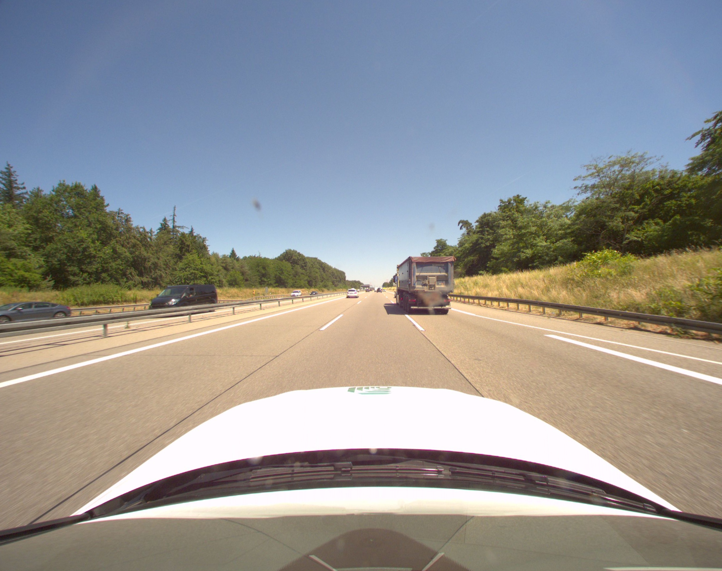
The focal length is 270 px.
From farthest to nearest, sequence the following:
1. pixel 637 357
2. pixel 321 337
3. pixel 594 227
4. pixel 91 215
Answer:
pixel 91 215 → pixel 594 227 → pixel 321 337 → pixel 637 357

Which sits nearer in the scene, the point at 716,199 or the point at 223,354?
the point at 223,354

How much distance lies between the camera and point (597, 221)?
3226 centimetres

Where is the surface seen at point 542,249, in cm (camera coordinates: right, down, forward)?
(2283, -434, 3502)

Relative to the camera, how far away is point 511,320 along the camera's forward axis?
41.0 feet

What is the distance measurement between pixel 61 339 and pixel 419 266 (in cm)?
1418

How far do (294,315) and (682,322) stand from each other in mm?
15713

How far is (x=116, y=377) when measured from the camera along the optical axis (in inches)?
187

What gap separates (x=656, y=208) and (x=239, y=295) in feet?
218

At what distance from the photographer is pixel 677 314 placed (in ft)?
32.2

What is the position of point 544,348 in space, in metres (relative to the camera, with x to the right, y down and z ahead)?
(4.44, 1.57, 6.70)

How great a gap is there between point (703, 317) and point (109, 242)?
210 feet

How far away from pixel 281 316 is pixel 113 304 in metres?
27.6

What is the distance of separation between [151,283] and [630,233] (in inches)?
2754

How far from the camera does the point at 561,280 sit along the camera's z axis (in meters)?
18.9

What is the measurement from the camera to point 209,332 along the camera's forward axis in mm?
9615

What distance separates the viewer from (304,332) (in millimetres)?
9433

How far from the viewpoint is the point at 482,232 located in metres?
56.0

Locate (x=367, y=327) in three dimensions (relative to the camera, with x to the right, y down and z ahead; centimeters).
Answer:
(6, 167, 1051)

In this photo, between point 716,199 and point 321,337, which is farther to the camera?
point 716,199

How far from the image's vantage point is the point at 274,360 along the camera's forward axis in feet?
18.7

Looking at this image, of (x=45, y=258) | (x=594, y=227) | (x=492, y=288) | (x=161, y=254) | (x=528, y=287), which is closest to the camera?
(x=528, y=287)
